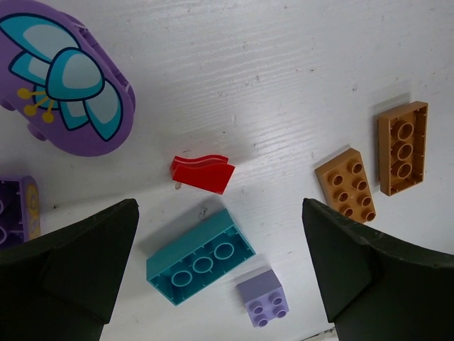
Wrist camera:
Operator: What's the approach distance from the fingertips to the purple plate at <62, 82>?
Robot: Something like 0.6 inches.
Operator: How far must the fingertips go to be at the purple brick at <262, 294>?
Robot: The purple brick at <262, 294> is 3.9 inches away.
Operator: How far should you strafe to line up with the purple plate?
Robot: Just about 2.3 inches left.
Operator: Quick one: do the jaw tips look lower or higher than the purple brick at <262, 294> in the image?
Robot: The jaw tips are higher in the image.
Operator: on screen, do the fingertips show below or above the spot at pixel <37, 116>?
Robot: The fingertips appear below the spot at pixel <37, 116> in the photo.
